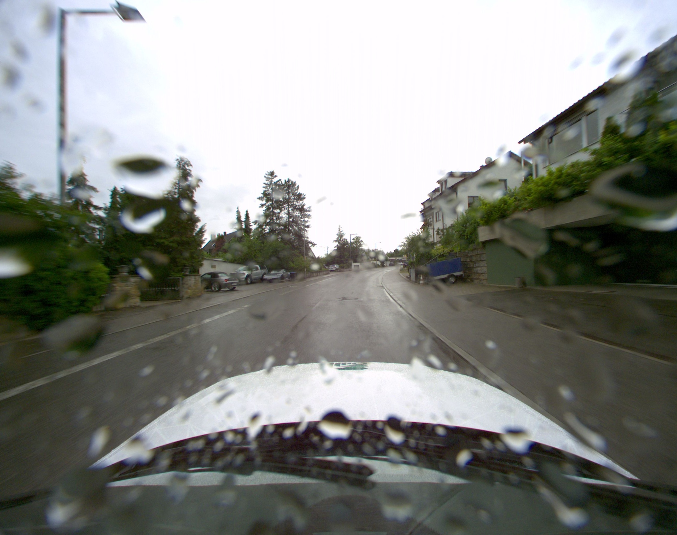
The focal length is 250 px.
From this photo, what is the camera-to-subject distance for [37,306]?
5357 millimetres

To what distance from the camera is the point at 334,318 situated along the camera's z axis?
7.81 metres

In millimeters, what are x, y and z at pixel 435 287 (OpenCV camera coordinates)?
(5752, 1314, 15851)

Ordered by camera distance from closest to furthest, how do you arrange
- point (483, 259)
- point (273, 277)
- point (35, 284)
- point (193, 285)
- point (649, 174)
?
point (35, 284) < point (649, 174) < point (193, 285) < point (483, 259) < point (273, 277)

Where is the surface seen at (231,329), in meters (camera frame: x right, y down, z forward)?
(-2.84, 1.58, 6.42)

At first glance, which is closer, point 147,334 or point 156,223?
point 147,334

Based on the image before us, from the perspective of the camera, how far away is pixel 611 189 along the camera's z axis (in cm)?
785

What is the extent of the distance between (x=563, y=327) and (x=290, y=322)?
643 cm

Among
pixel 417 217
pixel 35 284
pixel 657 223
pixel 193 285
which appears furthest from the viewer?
pixel 417 217

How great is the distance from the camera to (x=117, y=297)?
974cm

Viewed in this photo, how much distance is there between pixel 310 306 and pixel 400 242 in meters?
16.0

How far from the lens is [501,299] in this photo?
30.3 ft

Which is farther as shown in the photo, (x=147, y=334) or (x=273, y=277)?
(x=273, y=277)

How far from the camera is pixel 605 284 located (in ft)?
35.2

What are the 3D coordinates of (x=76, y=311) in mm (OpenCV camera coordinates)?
(-6875, 1166, 6537)

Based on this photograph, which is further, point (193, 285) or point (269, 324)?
point (193, 285)

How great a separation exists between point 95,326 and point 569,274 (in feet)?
55.8

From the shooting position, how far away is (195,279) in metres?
14.3

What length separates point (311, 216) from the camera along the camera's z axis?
3769 cm

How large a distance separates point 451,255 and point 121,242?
2195 centimetres

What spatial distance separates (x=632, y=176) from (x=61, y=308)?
594 inches

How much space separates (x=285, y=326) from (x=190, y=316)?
12.0 feet

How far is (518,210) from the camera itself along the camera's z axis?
1145cm
